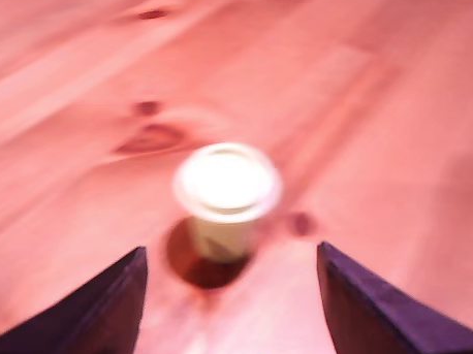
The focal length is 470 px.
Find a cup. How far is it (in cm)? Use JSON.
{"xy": [227, 185], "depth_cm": 17.0}
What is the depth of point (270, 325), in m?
0.176
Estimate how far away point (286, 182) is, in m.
0.228
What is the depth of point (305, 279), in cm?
19.0
